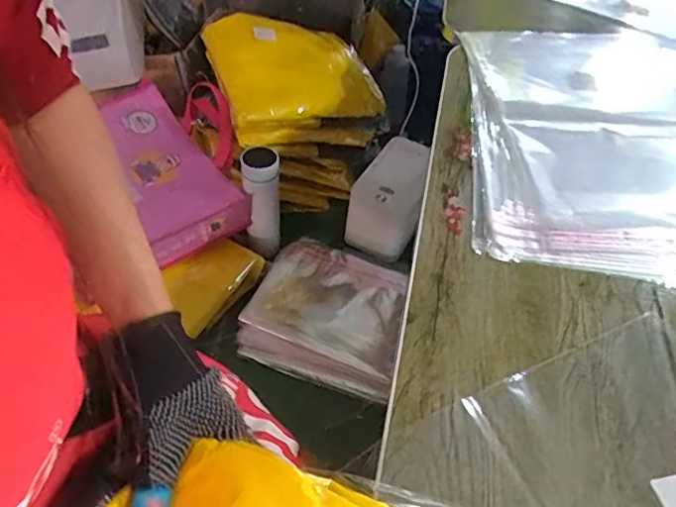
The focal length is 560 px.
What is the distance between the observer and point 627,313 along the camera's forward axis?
485 mm

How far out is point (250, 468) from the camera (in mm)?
318

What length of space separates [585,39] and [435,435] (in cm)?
70.2

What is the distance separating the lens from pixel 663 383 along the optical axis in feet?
1.44

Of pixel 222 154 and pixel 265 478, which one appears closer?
pixel 265 478

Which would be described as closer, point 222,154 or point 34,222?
point 34,222

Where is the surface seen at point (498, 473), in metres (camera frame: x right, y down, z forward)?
(0.108, 0.149, 0.376)

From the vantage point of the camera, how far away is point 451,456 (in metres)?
0.38

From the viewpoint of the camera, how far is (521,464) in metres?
0.38

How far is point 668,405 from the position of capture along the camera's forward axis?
42.5 cm

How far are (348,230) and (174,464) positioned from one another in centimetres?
77.3

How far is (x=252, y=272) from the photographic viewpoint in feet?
3.19

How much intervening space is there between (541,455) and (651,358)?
0.14 m

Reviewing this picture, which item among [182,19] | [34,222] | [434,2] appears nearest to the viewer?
[34,222]

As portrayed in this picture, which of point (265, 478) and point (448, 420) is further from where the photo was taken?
point (448, 420)

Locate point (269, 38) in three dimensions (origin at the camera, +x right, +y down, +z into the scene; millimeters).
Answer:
(-119, -371, 956)

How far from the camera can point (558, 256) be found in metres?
0.51

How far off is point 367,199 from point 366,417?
1.292 feet

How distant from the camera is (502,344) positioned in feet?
1.48

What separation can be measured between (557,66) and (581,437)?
1.737 ft

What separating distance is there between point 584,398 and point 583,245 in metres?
0.16

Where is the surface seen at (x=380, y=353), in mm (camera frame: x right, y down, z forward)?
(69, 162, 906)

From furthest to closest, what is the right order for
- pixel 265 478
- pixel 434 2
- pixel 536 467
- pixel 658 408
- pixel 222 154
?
1. pixel 222 154
2. pixel 434 2
3. pixel 658 408
4. pixel 536 467
5. pixel 265 478
